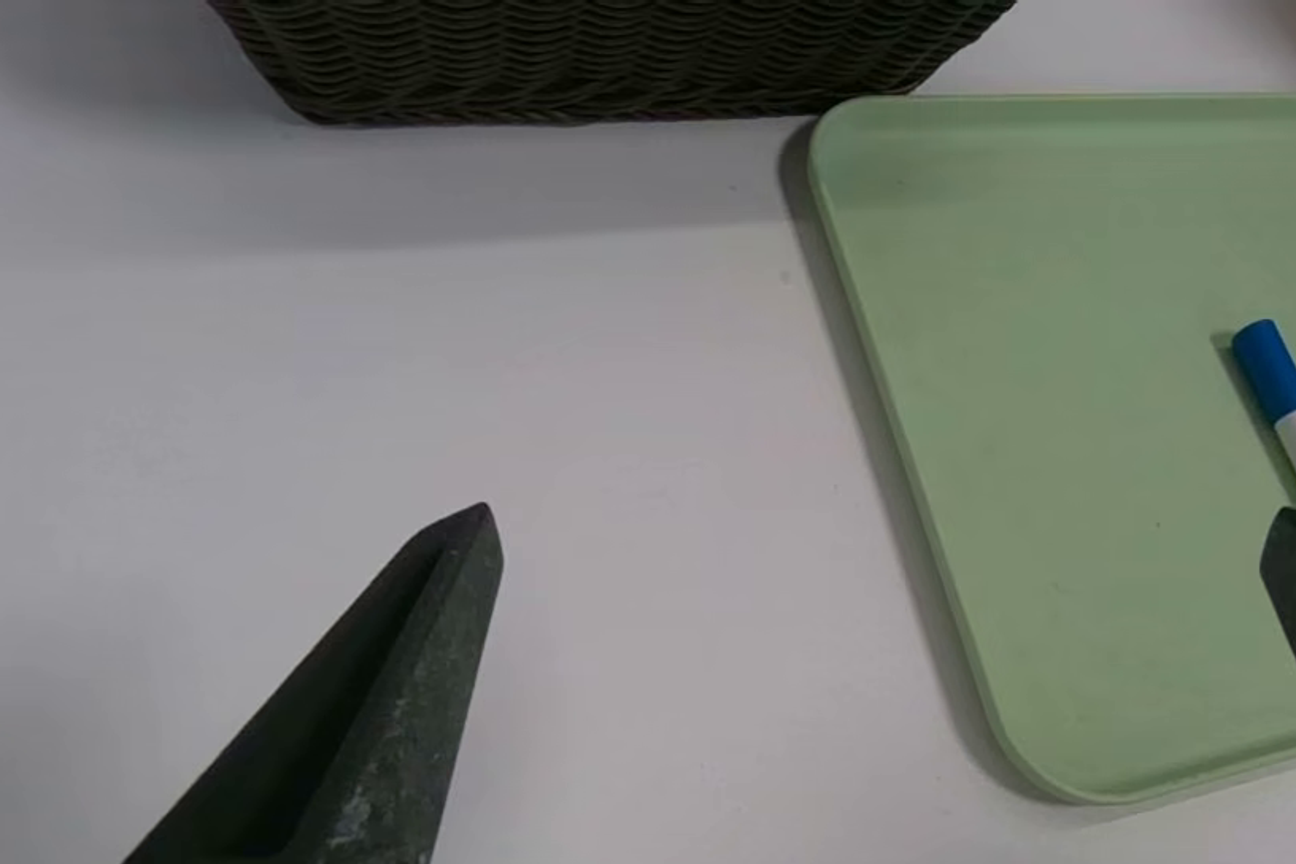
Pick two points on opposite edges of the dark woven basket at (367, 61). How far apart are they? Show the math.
Real span ≈ 22.8 cm
Edge pixels: (253, 61), (944, 61)
Span in pixels = 944 - 253 = 691 px
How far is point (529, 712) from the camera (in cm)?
28.1
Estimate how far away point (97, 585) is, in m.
0.269
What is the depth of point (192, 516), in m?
0.281
